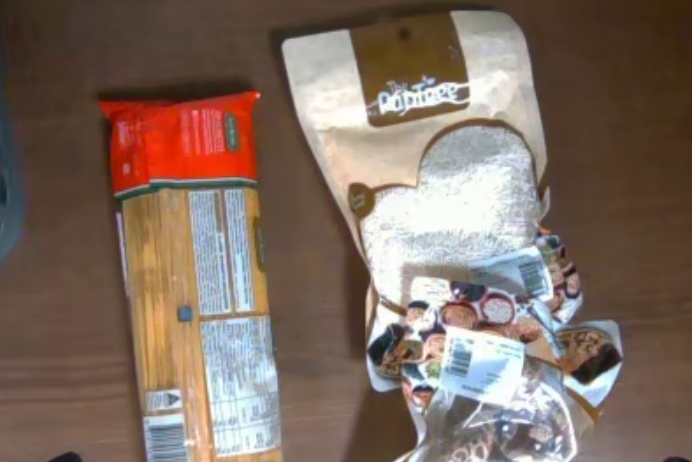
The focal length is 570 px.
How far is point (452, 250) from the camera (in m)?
0.358
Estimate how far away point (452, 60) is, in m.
0.373
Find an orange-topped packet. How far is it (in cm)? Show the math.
Pixel: (181, 144)
Opposite edges: (134, 342), (269, 331)
Apparent size = sqrt((269 - 134)^2 + (342 - 331)^2) = 135 px
True size: about 8.0 cm
Depth = focal length * true size / apparent size = 570 * 8.0 / 135 = 33.8 cm
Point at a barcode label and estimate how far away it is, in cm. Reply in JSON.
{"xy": [165, 450], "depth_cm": 33.0}
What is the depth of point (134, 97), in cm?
37.2
